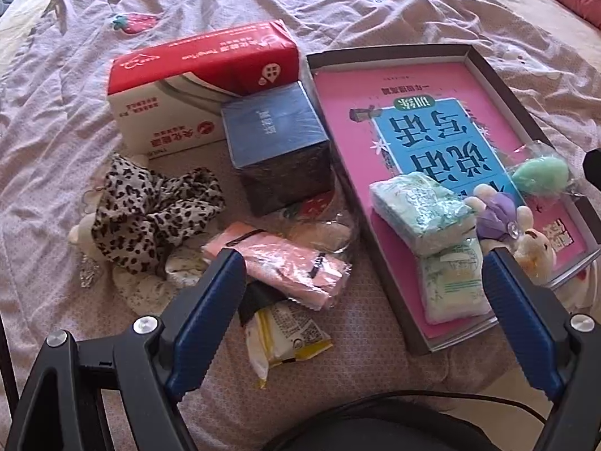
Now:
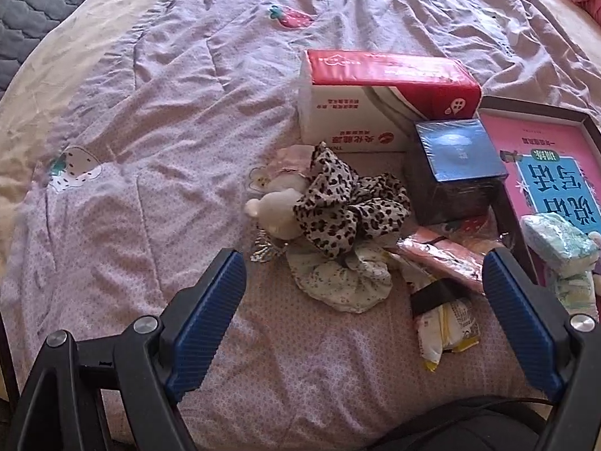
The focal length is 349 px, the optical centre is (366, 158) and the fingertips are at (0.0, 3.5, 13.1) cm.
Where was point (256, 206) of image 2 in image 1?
[76, 232]
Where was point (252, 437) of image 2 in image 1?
out of view
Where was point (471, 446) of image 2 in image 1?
out of view
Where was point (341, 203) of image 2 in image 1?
[132, 215]
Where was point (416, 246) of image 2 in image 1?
[218, 247]
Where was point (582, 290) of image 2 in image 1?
[462, 265]
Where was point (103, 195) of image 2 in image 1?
out of view
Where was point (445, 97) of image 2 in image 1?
[252, 67]
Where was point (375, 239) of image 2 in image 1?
[184, 246]
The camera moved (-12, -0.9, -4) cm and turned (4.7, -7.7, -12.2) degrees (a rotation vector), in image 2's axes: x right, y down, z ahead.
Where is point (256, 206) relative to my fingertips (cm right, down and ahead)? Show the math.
Match in image 1: (76, 232)
Lens distortion: too large to triangulate
Depth ≈ 26.0 cm
Right of the camera ≈ -8.6 cm
Down from the camera ≈ 3.8 cm
From the fingertips = (right, down, depth) - fingertips = (-8.6, 3.8, 26.0) - (0.0, 3.5, 13.1) = (-8.6, 0.3, 12.9) cm
Between the fingers? no
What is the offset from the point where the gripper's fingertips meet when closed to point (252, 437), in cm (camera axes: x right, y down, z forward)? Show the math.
Match in image 1: out of view, so can't triangulate
Depth ≈ 18.3 cm
Right of the camera ≈ -8.3 cm
Down from the camera ≈ 20.3 cm
From the fingertips = (right, down, depth) - fingertips = (-8.3, 20.3, 18.3) - (0.0, 3.5, 13.1) = (-8.3, 16.8, 5.2) cm
Between the fingers? no
